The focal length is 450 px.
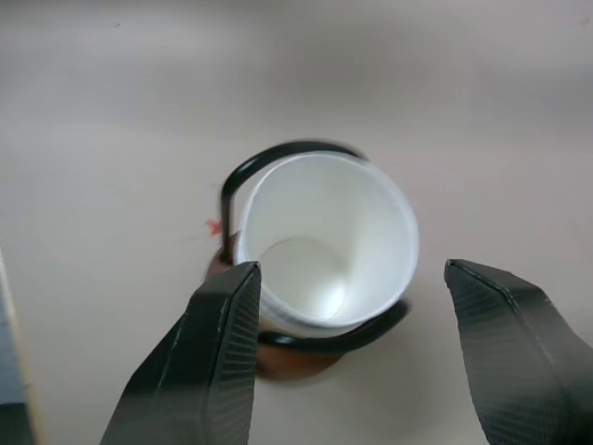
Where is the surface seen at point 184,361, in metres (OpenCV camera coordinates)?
(-0.016, 0.020, 0.065)

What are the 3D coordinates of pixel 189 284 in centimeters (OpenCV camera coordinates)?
(-7.1, 4.2, 30.1)

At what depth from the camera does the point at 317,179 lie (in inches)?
8.54

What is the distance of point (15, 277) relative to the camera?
28.7 cm

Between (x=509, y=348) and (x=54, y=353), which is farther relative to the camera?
(x=54, y=353)

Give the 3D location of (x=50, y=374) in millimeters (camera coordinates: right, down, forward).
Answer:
(-149, 92, 272)

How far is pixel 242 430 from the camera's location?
7.4 centimetres

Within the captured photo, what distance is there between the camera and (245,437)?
0.251 feet

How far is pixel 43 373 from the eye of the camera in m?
0.272

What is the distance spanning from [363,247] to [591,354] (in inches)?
6.83

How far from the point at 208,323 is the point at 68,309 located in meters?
0.254

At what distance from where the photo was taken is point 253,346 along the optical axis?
3.51 inches

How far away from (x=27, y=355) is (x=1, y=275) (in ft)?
0.177

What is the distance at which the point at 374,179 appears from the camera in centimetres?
21.2

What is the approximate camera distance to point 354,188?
220 millimetres

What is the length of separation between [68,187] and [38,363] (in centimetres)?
11.6

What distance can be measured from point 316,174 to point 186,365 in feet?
0.516

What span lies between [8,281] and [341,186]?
22.0cm

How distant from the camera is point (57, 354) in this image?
27.7 cm
